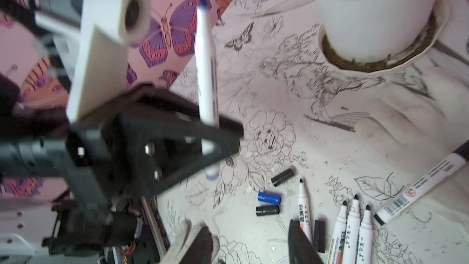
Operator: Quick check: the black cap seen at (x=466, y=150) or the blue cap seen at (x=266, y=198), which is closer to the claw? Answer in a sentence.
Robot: The blue cap is the closer one.
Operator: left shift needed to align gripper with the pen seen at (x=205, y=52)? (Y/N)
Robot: Y.
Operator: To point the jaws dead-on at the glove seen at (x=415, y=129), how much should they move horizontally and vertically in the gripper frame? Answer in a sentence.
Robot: Go 20.0 cm right and 2.3 cm down.
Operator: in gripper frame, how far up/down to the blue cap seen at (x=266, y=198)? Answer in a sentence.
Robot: Move the gripper 13.8 cm down.
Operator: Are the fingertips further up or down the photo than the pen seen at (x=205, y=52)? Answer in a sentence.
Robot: The fingertips are further down in the photo.
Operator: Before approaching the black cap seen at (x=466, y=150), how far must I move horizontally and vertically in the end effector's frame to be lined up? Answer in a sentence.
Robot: Shift 22.0 cm right and 2.3 cm down.
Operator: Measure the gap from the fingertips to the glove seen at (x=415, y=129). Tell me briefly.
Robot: Estimated at 25.2 cm.
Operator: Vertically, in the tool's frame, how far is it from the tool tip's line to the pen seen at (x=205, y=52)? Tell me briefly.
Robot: Target offset 7.1 cm up.
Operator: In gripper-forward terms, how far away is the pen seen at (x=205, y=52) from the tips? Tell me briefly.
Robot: 6.6 cm from the fingertips.
